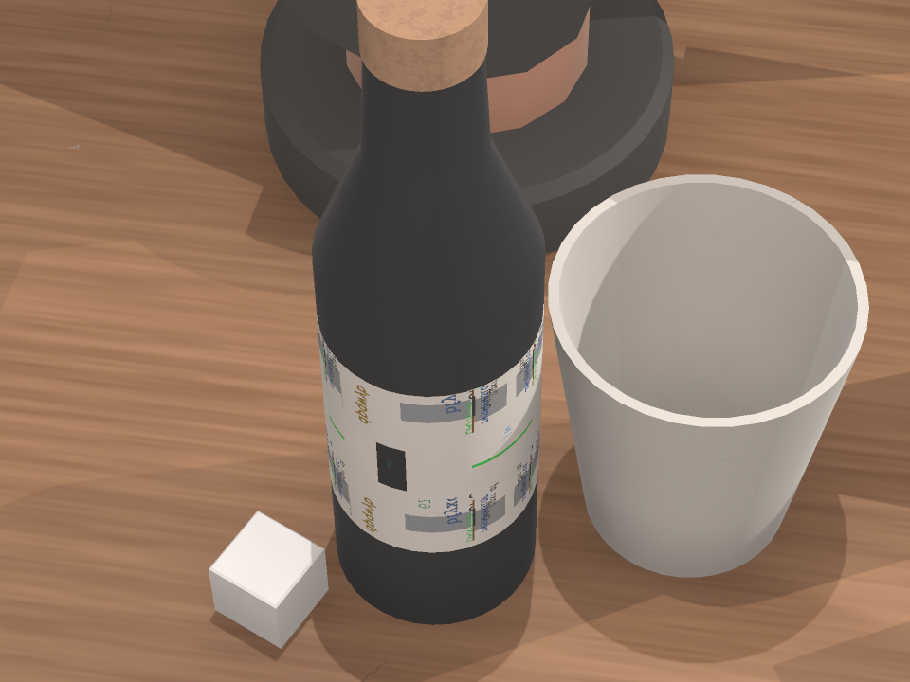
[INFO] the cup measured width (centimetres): 8.3
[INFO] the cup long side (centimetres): 11.8
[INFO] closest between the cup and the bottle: bottle
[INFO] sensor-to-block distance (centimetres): 71.8
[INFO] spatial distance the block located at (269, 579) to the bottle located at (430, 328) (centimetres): 12.7
